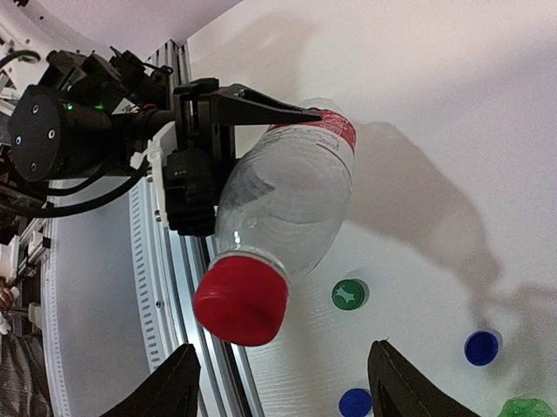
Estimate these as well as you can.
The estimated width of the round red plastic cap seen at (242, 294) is 1 inch.
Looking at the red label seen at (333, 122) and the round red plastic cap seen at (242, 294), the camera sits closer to the round red plastic cap.
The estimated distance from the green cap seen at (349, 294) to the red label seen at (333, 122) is 6 inches.
